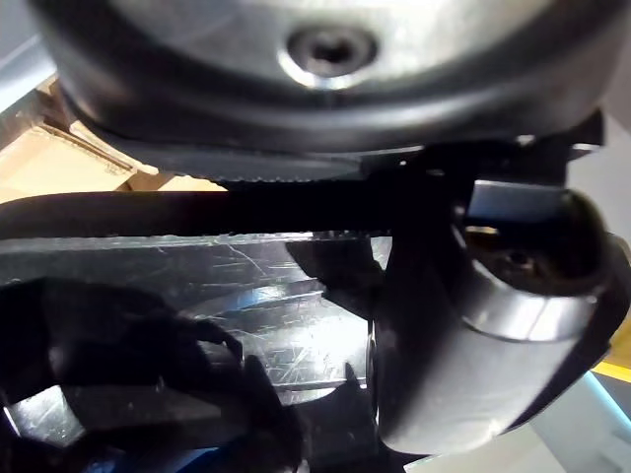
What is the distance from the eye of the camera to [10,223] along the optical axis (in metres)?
0.090

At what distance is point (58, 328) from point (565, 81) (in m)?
0.170

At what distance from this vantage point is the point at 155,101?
4.5 centimetres

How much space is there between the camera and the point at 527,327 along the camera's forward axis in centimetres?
4.6

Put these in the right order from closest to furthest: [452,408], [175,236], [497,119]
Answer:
[497,119] < [452,408] < [175,236]

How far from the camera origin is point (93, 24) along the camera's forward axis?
37 millimetres

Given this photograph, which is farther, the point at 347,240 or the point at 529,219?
the point at 347,240

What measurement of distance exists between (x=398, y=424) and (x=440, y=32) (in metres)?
0.083

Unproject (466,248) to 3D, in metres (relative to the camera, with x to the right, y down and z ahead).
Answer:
(0.022, -0.001, 0.047)

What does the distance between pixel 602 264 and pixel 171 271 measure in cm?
12.1

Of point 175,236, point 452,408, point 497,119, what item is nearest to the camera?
point 497,119

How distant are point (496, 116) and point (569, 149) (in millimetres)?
17

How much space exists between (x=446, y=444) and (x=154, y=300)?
111mm

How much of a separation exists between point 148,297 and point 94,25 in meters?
0.100

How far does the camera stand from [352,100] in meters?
0.044

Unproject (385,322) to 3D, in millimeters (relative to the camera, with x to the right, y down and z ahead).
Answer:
(15, 19, 79)

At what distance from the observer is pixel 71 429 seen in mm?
137

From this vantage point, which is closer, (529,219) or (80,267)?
(529,219)

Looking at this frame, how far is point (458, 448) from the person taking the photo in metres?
0.076

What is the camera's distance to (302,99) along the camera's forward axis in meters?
0.043

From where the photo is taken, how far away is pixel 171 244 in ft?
0.311

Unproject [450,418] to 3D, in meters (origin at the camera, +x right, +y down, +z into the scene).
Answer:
(0.028, 0.038, 0.068)

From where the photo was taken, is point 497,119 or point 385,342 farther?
point 385,342
